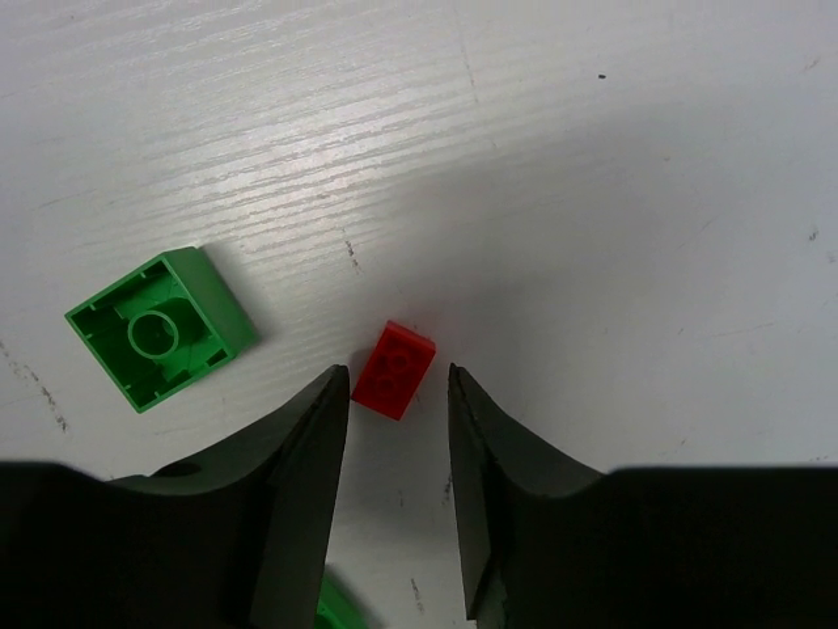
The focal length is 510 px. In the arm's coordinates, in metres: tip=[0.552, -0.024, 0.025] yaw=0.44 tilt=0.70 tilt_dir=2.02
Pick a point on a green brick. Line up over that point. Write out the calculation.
Green brick: at (166, 324)
Going straight down, the gripper lands at: (397, 379)
Error right in the picture ≈ -0.065 m
Error up in the picture ≈ 0.017 m
Picture right, in the arm's axes = (cos(yaw), sin(yaw)) = (cos(0.44), sin(0.44)) = (0.905, 0.426)
Picture up, in the arm's axes = (-sin(yaw), cos(yaw)) = (-0.426, 0.905)
Move = error right × picture right + error up × picture up = -0.065 × (0.905, 0.426) + 0.017 × (-0.426, 0.905) = (-0.066, -0.012) m
Target = tip + move = (0.552, -0.024) + (-0.066, -0.012) = (0.486, -0.036) m
Distance to move = √((-0.066)² + (-0.012)²) = 0.067 m
Lined up before the move (within 0.02 m)? 0.067 ≥ 0.02, so no
